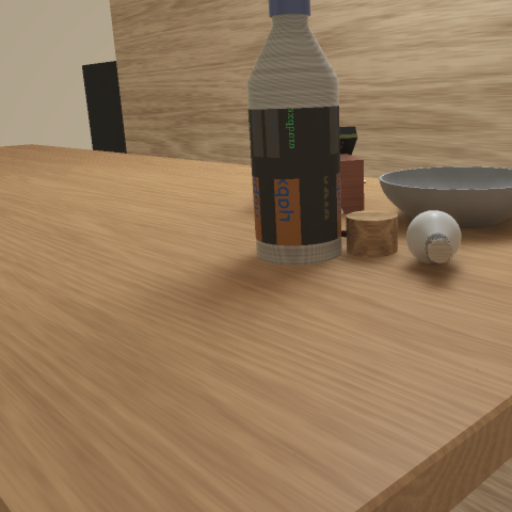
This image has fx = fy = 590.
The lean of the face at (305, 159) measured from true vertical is 0°.
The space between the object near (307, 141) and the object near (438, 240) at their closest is 5.3 centimeters.
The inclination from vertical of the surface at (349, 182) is 0°.
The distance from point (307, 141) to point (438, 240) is 11.5 centimeters.
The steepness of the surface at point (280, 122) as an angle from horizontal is 90°.
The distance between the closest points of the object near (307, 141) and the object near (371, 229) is 0.4 centimeters.
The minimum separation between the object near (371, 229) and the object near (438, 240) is 1.8 centimeters.
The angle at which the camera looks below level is 15°.
